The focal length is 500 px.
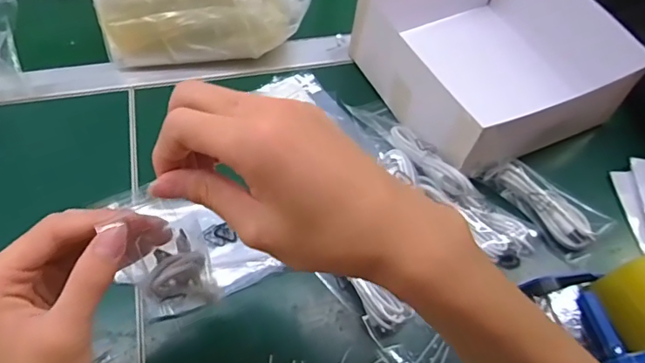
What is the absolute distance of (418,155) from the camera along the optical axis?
465 mm

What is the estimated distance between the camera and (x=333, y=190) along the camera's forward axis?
21.5cm

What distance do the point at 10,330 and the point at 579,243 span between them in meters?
0.438

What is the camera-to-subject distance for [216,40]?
0.512 metres

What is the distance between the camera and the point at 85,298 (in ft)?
0.765

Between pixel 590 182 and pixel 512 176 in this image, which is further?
pixel 590 182

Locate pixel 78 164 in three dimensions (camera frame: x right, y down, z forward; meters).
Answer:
(-0.248, -0.017, 0.488)

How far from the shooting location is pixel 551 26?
1.833 ft

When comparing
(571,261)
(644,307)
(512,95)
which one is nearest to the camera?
(644,307)

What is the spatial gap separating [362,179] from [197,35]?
344 mm

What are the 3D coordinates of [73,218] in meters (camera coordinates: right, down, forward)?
(-0.129, 0.019, 0.250)

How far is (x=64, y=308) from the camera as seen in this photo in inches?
8.98

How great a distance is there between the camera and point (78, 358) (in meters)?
0.230

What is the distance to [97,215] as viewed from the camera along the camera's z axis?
25.5 cm

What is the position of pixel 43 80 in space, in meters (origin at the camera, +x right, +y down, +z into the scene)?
(-0.302, -0.109, 0.518)

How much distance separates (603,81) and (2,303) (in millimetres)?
557

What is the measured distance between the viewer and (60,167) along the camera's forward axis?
480mm

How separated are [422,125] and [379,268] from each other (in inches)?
11.12

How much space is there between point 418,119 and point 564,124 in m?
0.138

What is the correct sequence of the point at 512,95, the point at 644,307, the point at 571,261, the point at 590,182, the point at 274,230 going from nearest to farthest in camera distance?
the point at 274,230
the point at 644,307
the point at 571,261
the point at 590,182
the point at 512,95

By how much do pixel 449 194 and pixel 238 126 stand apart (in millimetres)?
285

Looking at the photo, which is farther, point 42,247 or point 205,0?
point 205,0
